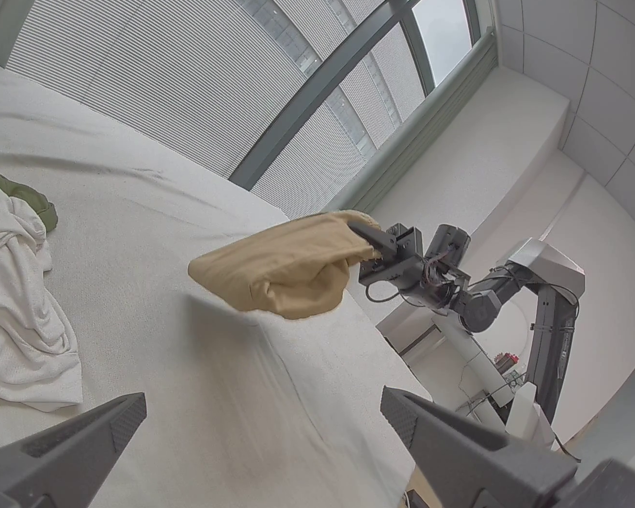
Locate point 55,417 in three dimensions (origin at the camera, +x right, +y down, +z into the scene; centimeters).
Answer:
(-21.3, 14.1, 11.1)

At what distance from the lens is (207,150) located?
123.5 cm

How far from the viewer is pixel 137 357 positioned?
0.23 m

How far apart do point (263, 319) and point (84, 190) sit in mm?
442

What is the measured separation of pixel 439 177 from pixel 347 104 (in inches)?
39.37

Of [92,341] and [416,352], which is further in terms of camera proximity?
[416,352]

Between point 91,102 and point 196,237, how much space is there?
880mm

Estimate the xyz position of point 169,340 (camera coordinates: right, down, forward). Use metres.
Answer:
(-0.193, 0.116, 0.284)

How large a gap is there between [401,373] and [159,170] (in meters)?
1.16

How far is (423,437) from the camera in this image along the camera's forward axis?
0.225ft

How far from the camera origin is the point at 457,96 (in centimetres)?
185.5

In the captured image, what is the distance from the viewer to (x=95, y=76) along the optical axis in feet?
2.08

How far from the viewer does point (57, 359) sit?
0.14 meters

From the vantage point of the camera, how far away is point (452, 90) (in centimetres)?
176.9

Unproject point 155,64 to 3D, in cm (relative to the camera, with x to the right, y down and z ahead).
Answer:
(-64.2, -84.3, 78.6)

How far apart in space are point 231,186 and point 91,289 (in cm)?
105.9

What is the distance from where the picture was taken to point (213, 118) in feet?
3.76

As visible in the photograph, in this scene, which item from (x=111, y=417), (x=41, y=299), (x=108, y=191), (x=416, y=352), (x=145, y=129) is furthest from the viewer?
(x=416, y=352)

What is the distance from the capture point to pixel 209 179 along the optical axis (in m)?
1.01

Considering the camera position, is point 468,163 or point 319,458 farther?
point 468,163

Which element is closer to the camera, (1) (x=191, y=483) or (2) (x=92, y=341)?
(1) (x=191, y=483)

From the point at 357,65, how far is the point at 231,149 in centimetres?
92.6

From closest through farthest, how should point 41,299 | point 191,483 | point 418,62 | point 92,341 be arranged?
point 41,299
point 191,483
point 92,341
point 418,62
